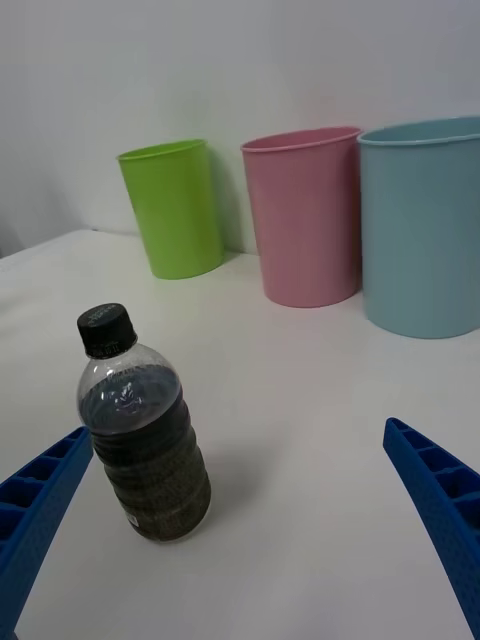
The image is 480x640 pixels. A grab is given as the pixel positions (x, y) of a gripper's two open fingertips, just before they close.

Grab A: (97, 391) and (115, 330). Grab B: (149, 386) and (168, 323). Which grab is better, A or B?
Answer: A

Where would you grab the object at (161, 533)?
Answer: [[60, 369], [169, 347]]

